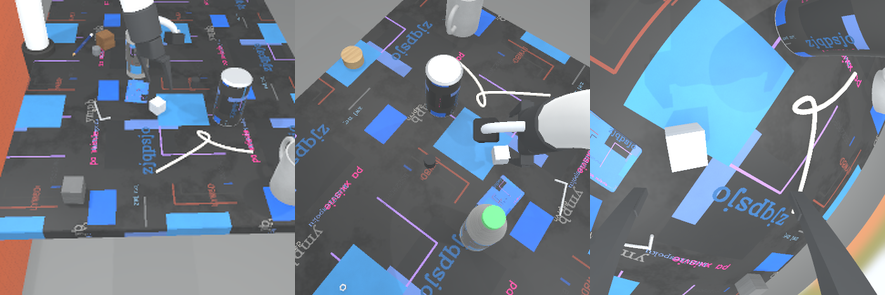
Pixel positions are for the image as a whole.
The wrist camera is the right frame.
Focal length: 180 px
### For this photo, is the surface at [702, 63] or the hex key at [642, 246] closer to the camera? Answer in a sentence.
The surface at [702, 63] is nearer.

### At what distance from the camera does the cube at [751, 286] appear, in millimeters? Roughly is fine. Tell me briefly.
253 mm from the camera.

### Given the can at [851, 26] and the card at [590, 143], return the one closer to the camera. Tell me briefly.
The can, it seems.

### Find the depth of the block at [686, 147]. [millimeters] Roughly is fine. Tell me briefly.
Approximately 127 mm.

### Which is the more faraway one, the surface at [642, 138] or the surface at [760, 102]? Answer in a sentence.
The farther one is the surface at [760, 102].

### Work out how far the surface at [803, 3] is from the camera's viewpoint. [millimeters] Roughly is fine. Answer in a sentence.
It's about 106 mm away.

